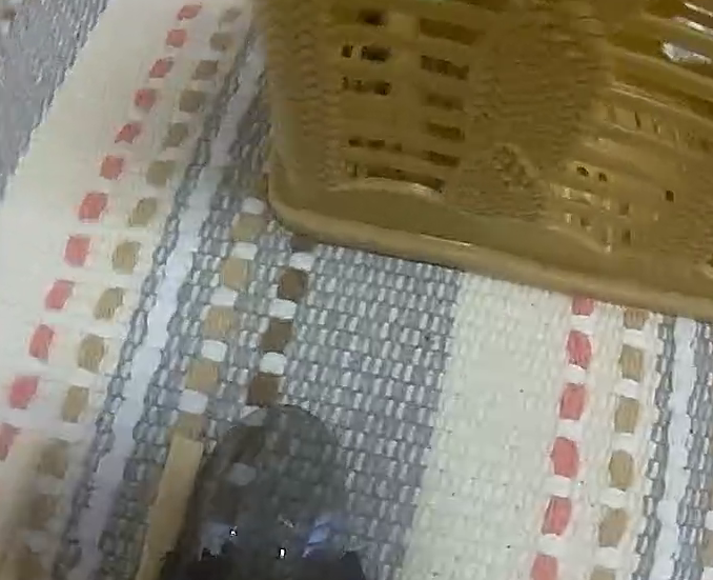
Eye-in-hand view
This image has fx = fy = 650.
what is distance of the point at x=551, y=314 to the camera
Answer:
Roughly 15.2 centimetres.
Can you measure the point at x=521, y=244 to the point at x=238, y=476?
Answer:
Roughly 8.1 centimetres.
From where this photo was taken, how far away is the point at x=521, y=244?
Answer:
Roughly 14.5 centimetres.
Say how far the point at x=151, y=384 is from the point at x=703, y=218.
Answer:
Roughly 12.6 centimetres.
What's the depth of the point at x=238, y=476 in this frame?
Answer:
Roughly 13.3 centimetres.
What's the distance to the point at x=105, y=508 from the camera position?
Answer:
Roughly 12.8 centimetres.
